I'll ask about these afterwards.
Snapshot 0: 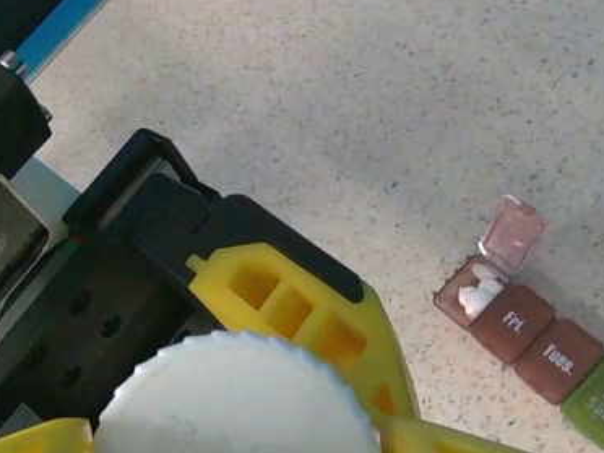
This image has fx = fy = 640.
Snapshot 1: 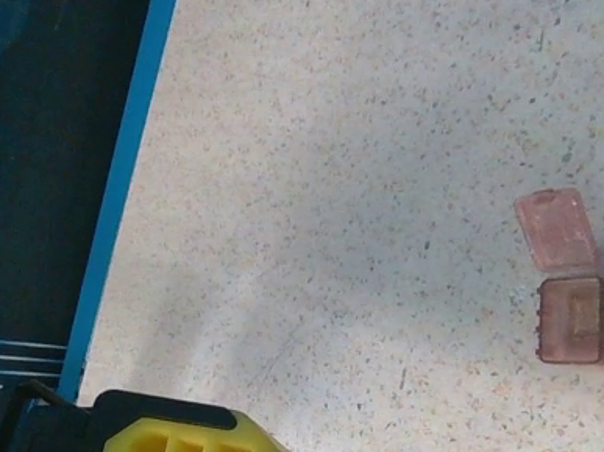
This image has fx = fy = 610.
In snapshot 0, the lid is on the right.
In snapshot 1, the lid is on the right.
